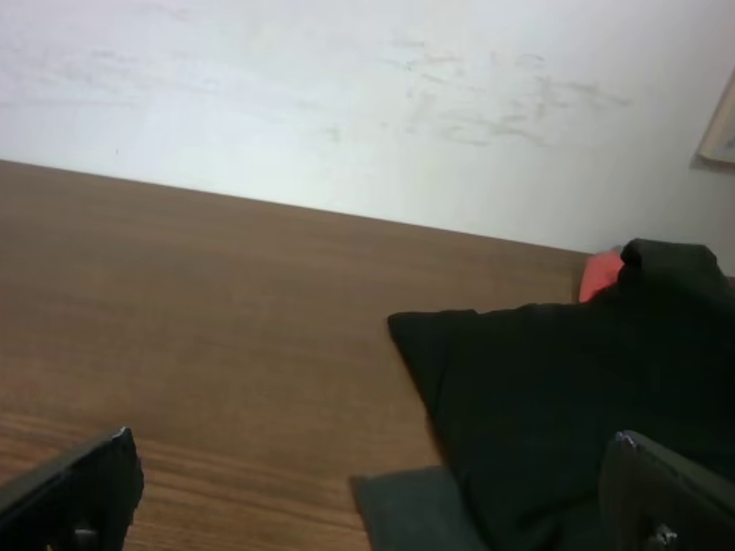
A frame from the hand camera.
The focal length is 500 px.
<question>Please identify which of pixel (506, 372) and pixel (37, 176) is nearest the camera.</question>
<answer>pixel (506, 372)</answer>
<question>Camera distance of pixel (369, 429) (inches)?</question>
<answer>13.0 inches</answer>
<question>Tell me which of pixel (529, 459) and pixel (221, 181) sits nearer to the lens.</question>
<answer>pixel (529, 459)</answer>
